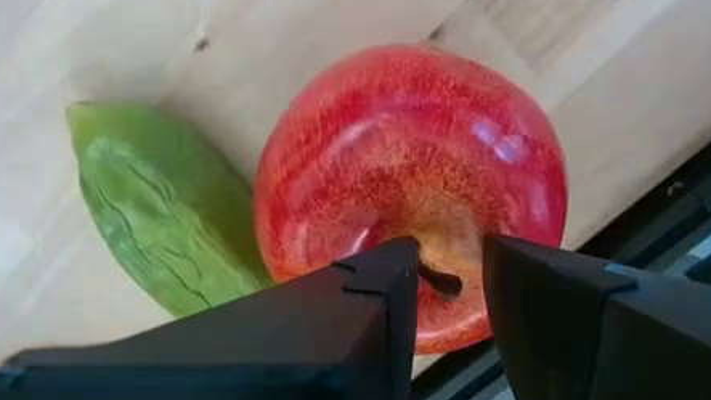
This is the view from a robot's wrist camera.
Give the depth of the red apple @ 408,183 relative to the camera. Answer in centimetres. 10.9 cm
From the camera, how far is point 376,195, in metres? 0.110 m
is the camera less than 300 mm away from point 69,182 Yes
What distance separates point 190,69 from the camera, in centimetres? 18.0 cm
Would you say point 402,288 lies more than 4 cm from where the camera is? Yes
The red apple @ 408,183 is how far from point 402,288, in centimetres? 3.5 cm
